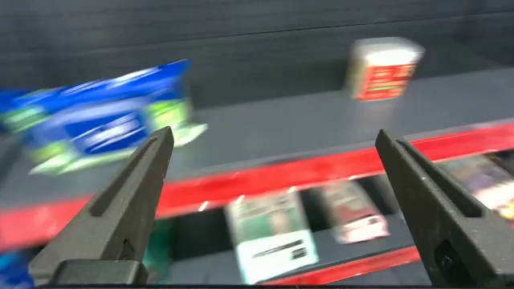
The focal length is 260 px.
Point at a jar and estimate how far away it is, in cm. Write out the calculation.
Location: (385, 68)
Edges: (385, 38), (385, 99)
Apparent size = 99 − 38 = 61 px
Actual size ≈ 9.6 cm
Distance = focal length × actual size ÷ apparent size = 260 × 9.6 ÷ 61 = 40.9 cm
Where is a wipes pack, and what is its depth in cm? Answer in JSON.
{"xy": [104, 116], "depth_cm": 30.7}
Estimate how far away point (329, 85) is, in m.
0.481
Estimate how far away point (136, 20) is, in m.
0.490
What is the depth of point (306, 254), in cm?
63.5
